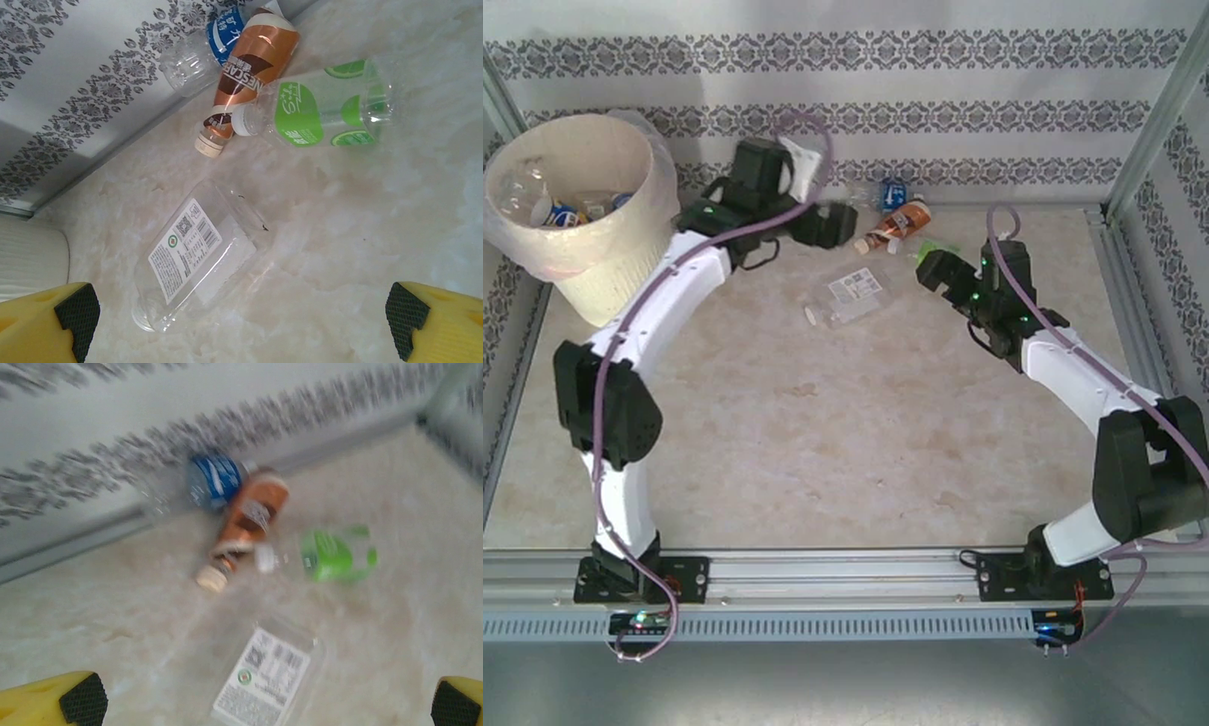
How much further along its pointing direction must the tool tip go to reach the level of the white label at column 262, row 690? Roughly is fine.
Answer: Roughly 0.15 m.
